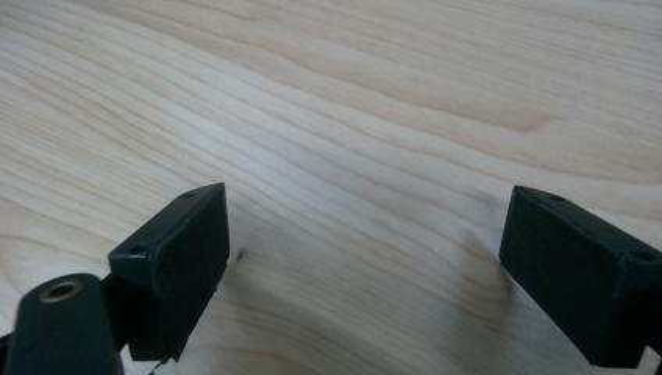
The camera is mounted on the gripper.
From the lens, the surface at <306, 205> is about eleven centimetres away.
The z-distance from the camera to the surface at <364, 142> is thirteen centimetres.
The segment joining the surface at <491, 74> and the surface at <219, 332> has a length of fourteen centimetres.
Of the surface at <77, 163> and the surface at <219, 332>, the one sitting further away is the surface at <77, 163>.
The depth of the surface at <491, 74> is fourteen centimetres.
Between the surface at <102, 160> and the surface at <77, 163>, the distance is one centimetre.
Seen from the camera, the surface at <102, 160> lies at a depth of twelve centimetres.
